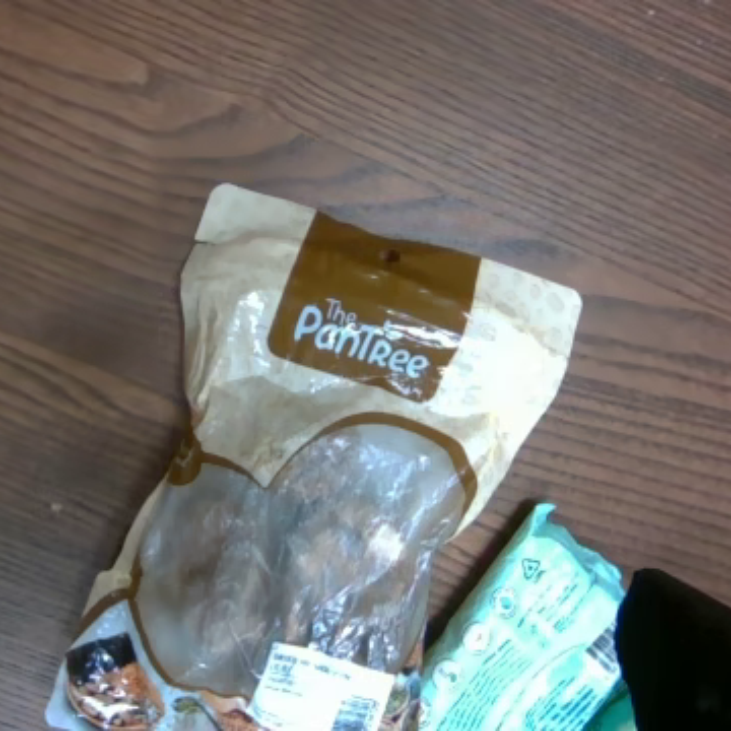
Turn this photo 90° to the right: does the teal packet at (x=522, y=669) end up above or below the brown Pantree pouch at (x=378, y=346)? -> below
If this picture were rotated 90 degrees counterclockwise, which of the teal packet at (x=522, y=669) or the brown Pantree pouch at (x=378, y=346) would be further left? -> the brown Pantree pouch
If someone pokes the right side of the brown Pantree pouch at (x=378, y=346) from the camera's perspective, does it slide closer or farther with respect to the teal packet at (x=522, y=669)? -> farther
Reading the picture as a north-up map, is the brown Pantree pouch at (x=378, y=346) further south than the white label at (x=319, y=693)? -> no
